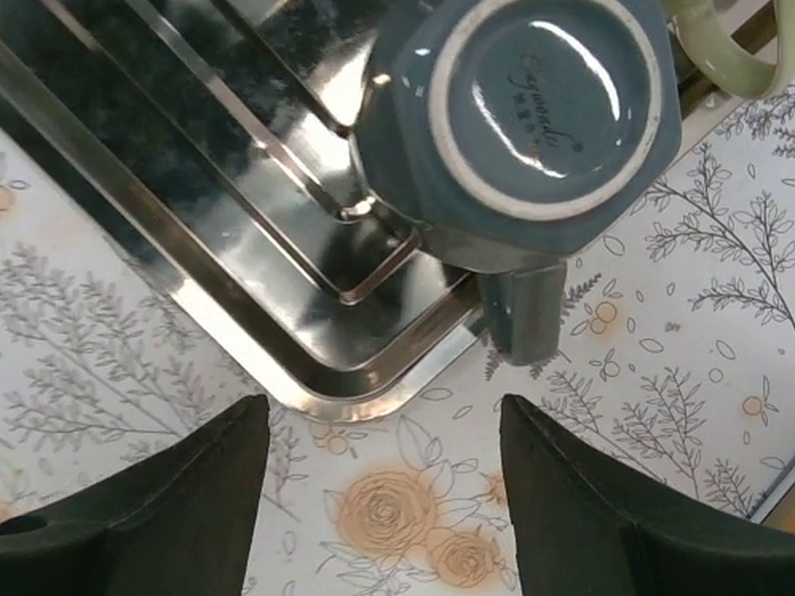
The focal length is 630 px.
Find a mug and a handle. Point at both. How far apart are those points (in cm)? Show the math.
Mug: pixel (518, 119), depth ~ 12.5 cm
Handle: pixel (723, 61), depth ~ 21.8 cm
Gap in the image plane ~ 10.5 cm
Depth gap = 21.8 - 12.5 = 9.3 cm
Straight-line distance = sqrt(gap in the image plane**2 + depth gap**2) = sqrt(10.5**2 + 9.3**2) = 14.0 cm
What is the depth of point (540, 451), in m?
0.107
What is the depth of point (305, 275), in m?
0.243
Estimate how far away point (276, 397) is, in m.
0.245
